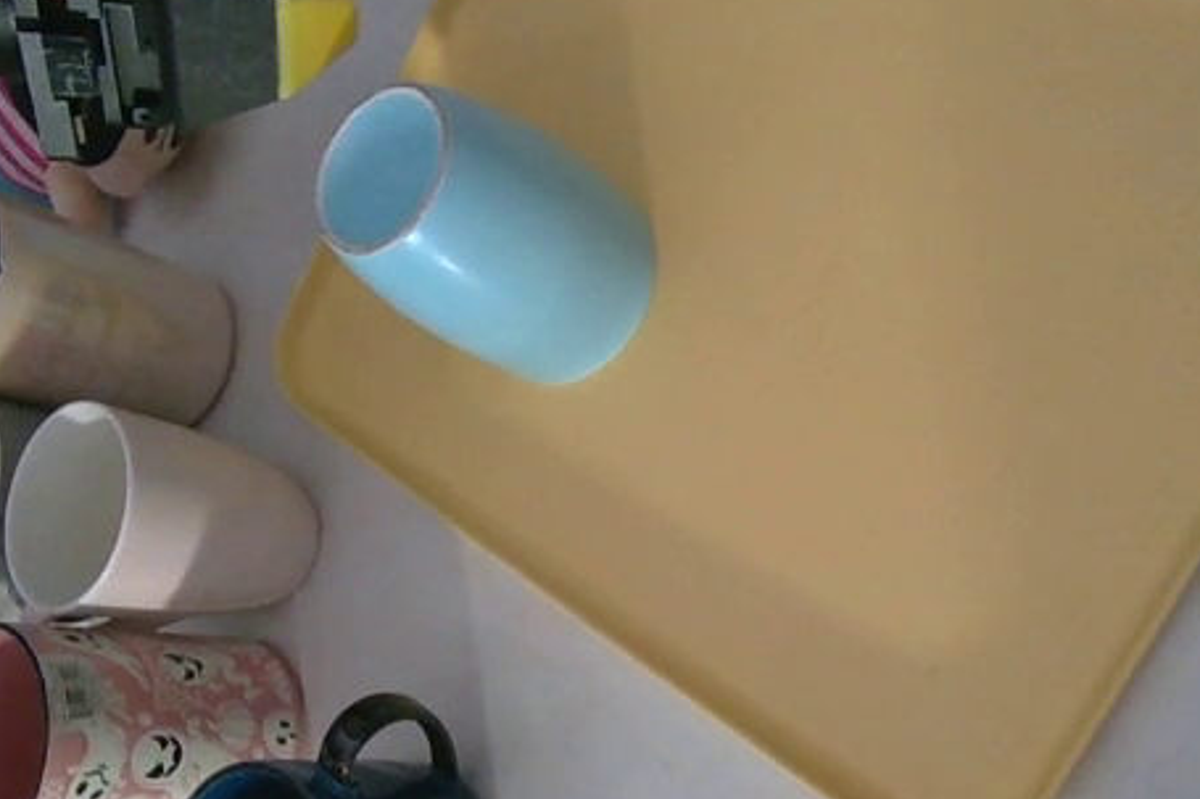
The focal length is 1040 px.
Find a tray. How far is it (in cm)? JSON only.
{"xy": [1027, 207], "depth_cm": 32.0}
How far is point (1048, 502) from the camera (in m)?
0.304
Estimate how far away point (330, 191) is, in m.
0.335
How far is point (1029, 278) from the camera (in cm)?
31.6
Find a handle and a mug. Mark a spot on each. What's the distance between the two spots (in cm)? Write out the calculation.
Handle: pixel (375, 713), depth ≈ 33.7 cm
Mug: pixel (465, 214), depth ≈ 31.6 cm
Offset across the image ≈ 15.9 cm
Depth offset = 33.7 − 31.6 = 2.1 cm
Total distance = √(offset across the image² + depth offset²) = √(15.9² + 2.1²) = 16.0 cm
